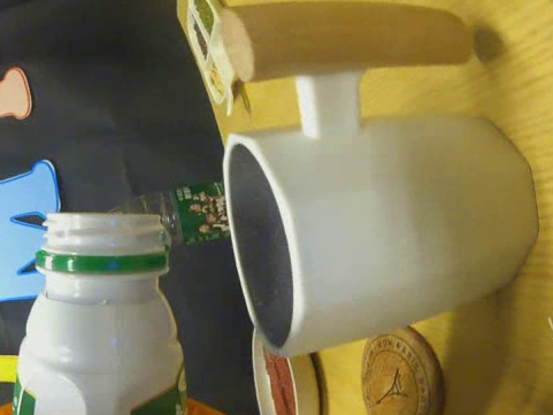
- the round brown coaster at (402, 387) depth (from camera): 5.5 in
- closer: the white cup at (382, 225) or the surface at (369, 361): the white cup at (382, 225)
- the surface at (338, 394) compared to the surface at (174, 414), nearer: the surface at (174, 414)
- the surface at (124, 121) range from camera: 30.0 in
- viewer distance to the surface at (76, 123): 29.1 in
